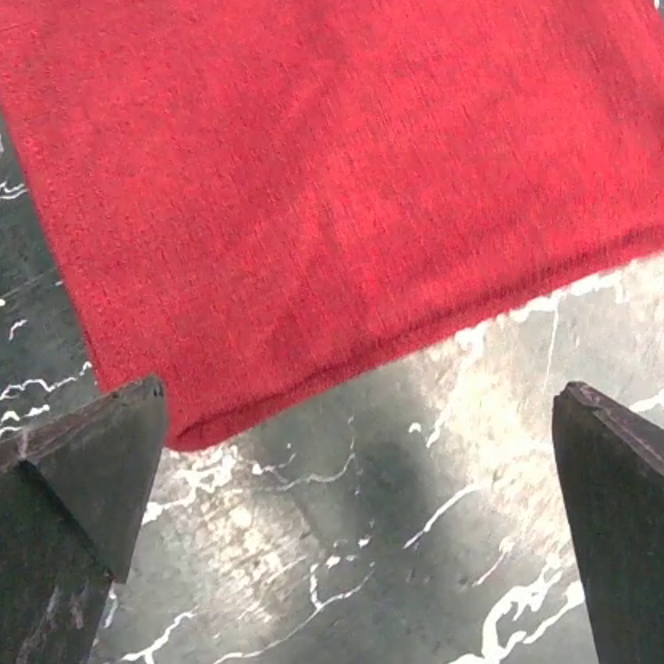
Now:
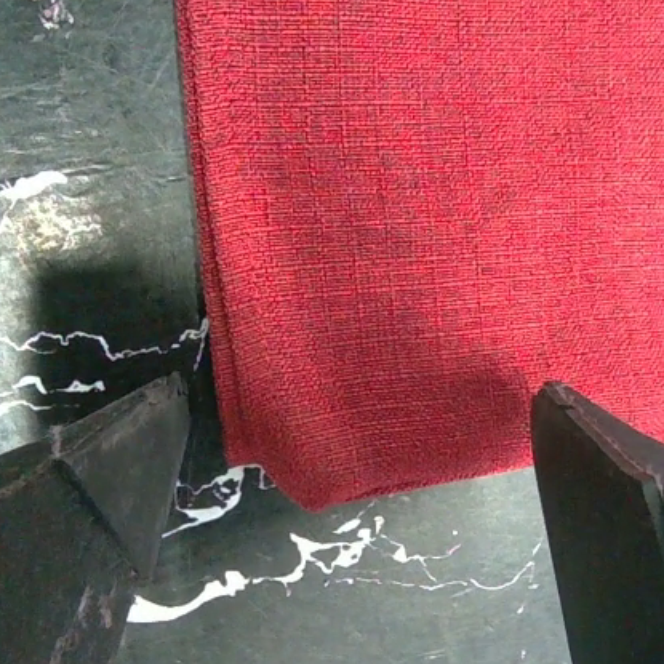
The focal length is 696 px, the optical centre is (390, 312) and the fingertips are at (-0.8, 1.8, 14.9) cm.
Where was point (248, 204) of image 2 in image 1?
[92, 289]
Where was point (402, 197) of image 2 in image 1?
[177, 256]
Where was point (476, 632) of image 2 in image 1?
[328, 514]
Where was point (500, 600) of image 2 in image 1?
[339, 487]
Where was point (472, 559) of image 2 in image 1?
[308, 461]
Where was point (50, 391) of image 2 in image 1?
[21, 417]
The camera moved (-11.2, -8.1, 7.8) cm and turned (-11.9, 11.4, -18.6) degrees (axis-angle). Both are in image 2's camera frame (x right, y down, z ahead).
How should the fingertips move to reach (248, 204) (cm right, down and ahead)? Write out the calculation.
Match in image 1: (92, 289)
Lens distortion: small
Corrected for the turn = (92, 289) rotated by (11.9, -11.4, 18.6) degrees = (-54, -4)
Parallax in x = -54 - 248 = -302 px
Pixels from centre = -54 - 390 = -444 px
Depth = (focal length * move right - pixels from centre * move ahead) / parallax = (696 * (-11.2) - (-444) * 7.8) / (-302) = (-7795.2 - (-3463.2)) / (-302) = -4332 / (-302) = 14.3 cm
Right of the camera = (x - centre x) * depth / focal length = (248 - 390) * 14.3 / 696 = -2.9 cm
Down from the camera = (y - centre y) * depth / focal length = (204 - 312) * 14.3 / 696 = -2.2 cm
Offset = (right, down, depth) - fingertips = (-2.9, -2.2, 14.3) - (-0.8, 1.8, 14.9) = (-2.1, -4.0, -0.6) cm
Between the fingers? no
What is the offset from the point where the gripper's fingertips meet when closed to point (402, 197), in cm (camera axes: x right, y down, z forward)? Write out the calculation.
Match in image 1: (177, 256)
Lens distortion: small
Corrected for the turn = (177, 256) rotated by (11.9, -11.4, 18.6) degrees = (59, -4)
Parallax in x = 59 - 402 = -343 px
Pixels from centre = 59 - 390 = -331 px
Depth = (focal length * move right - pixels from centre * move ahead) / parallax = (696 * (-11.2) - (-331) * 7.8) / (-343) = (-7795.2 - (-2581.8)) / (-343) = -5213.4 / (-343) = 15.2 cm
Right of the camera = (x - centre x) * depth / focal length = (402 - 390) * 15.2 / 696 = 0.3 cm
Down from the camera = (y - centre y) * depth / focal length = (197 - 312) * 15.2 / 696 = -2.5 cm
Offset = (right, down, depth) - fingertips = (0.3, -2.5, 15.2) - (-0.8, 1.8, 14.9) = (1.1, -4.3, 0.3) cm
Between the fingers? no
